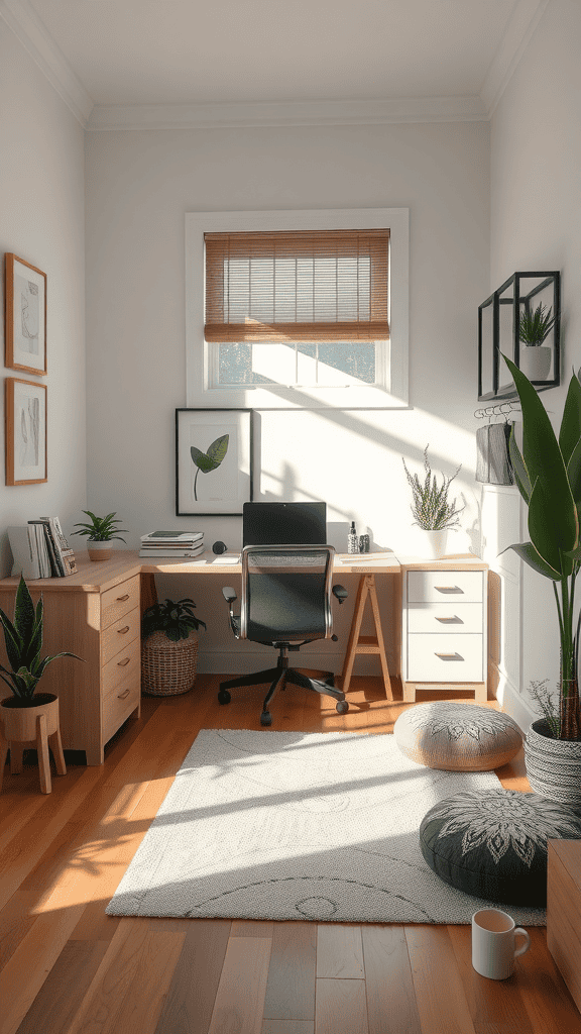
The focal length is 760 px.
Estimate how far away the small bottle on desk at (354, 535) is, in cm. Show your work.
Opposite edges: (353, 521), (353, 554)
Actual span ≈ 18.1 cm
Span in the image = 554 - 521 = 33 px
Depth = focal length · actual span / span in the image = 760 · 18.1 / 33 = 416.8 cm
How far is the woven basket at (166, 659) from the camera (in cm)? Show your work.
Opposite edges: (161, 631), (161, 696)
Actual span ≈ 33.3 cm
Span in the image = 696 - 631 = 65 px
Depth = focal length · actual span / span in the image = 760 · 33.3 / 65 = 389.4 cm
